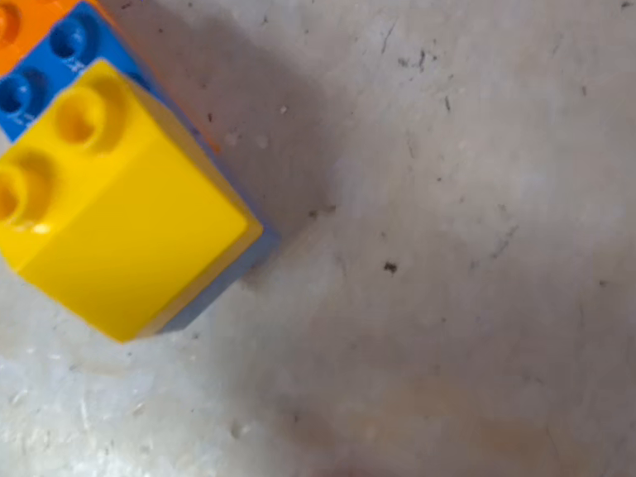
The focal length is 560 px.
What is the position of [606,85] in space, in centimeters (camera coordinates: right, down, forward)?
(7.3, -3.6, 14.7)

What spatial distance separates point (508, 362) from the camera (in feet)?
0.47

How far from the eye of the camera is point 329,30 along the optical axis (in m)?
0.15

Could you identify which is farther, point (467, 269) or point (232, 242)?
point (467, 269)

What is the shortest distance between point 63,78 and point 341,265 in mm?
80

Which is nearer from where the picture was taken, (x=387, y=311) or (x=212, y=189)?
(x=212, y=189)

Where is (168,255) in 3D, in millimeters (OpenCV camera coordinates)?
(-27, 3, 98)

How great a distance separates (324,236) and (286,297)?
0.02 metres

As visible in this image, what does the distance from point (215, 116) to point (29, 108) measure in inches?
2.01

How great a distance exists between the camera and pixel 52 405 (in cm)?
15.5

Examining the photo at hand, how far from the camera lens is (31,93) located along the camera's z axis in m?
0.12

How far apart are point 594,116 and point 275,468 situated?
4.67 inches

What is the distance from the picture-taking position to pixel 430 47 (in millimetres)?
152

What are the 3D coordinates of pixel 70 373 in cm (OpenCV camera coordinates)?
(-7.1, 3.6, 15.5)

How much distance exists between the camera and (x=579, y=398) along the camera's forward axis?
0.14 m

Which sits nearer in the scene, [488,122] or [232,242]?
[232,242]

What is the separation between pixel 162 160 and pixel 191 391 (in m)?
0.08

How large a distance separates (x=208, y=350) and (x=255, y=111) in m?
0.06

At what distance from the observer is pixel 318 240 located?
151 millimetres

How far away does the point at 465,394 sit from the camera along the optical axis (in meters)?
0.14

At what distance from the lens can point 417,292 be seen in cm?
14.7
